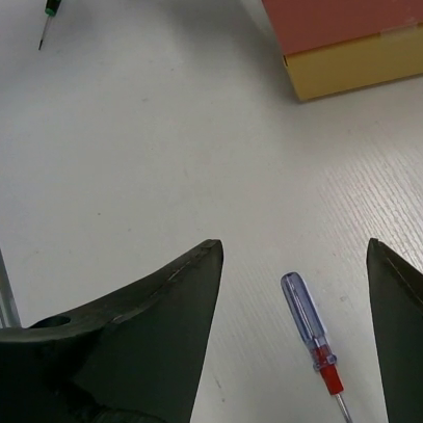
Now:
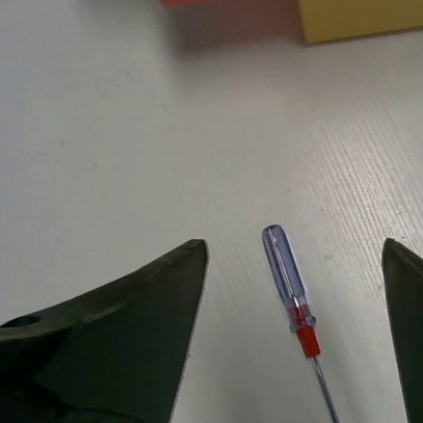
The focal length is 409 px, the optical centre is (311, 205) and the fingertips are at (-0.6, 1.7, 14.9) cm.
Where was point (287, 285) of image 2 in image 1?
[307, 327]
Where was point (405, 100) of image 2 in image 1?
[401, 145]
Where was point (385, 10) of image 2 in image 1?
[366, 68]
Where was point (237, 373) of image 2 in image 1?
[268, 414]
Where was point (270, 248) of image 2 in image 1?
[289, 294]
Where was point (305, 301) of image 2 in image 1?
[325, 342]
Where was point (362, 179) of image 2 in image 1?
[368, 222]
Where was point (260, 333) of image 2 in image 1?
[286, 374]
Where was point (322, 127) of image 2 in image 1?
[327, 178]
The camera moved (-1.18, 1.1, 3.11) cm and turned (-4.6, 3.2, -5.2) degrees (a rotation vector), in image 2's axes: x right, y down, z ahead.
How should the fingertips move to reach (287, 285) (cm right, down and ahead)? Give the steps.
Match in image 1: (307, 327)
Lens distortion: small
Corrected for the turn = (307, 327) rotated by (4.6, -3.2, 5.2) degrees = (275, 290)
Shift in x = 275 - 287 = -12 px
Pixels from centre = 275 - 311 = -36 px
Depth = (focal length * move right - pixels from centre * move ahead) / shift = (409 * (-1.18) - (-36) * 3.11) / (-12) = (-482.62 - (-111.96)) / (-12) = -370.66 / (-12) = 30.9 cm
Right of the camera = (x - centre x) * depth / focal length = (287 - 311) * 30.9 / 409 = -1.8 cm
Down from the camera = (y - centre y) * depth / focal length = (285 - 205) * 30.9 / 409 = 6.0 cm
From the fingertips = (right, down, depth) - fingertips = (-1.8, 6.0, 30.9) - (-0.6, 1.7, 14.9) = (-1.2, 4.3, 16.0) cm
Between the fingers? no
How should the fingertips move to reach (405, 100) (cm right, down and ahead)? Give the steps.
Match in image 1: (401, 145)
Lens distortion: small
Corrected for the turn = (401, 145) rotated by (4.6, -3.2, 5.2) degrees = (385, 119)
Shift in x = 385 - 405 = -20 px
Pixels from centre = 385 - 311 = 74 px
Depth = (focal length * move right - pixels from centre * move ahead) / shift = (409 * (-1.18) - 74 * 3.11) / (-20) = (-482.62 - 230.14) / (-20) = -712.76 / (-20) = 35.6 cm
Right of the camera = (x - centre x) * depth / focal length = (405 - 311) * 35.6 / 409 = 8.2 cm
Down from the camera = (y - centre y) * depth / focal length = (100 - 205) * 35.6 / 409 = -9.1 cm
From the fingertips = (right, down, depth) - fingertips = (8.2, -9.1, 35.6) - (-0.6, 1.7, 14.9) = (8.8, -10.8, 20.7) cm
Between the fingers? no
